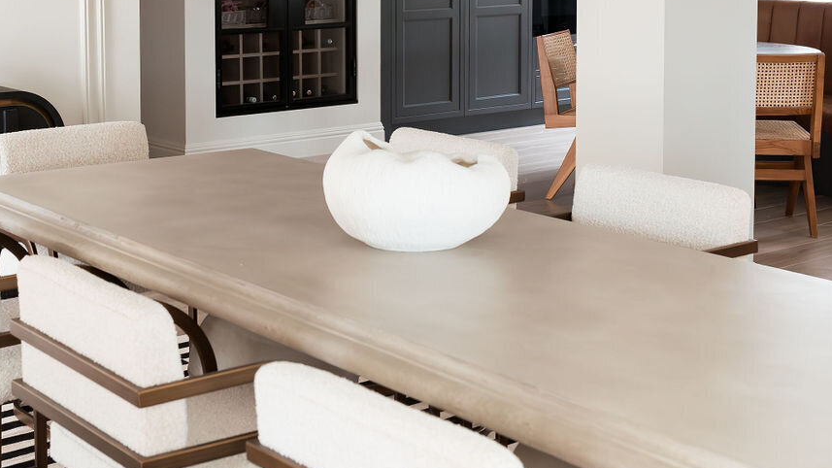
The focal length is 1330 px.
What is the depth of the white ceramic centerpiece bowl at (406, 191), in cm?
247.7
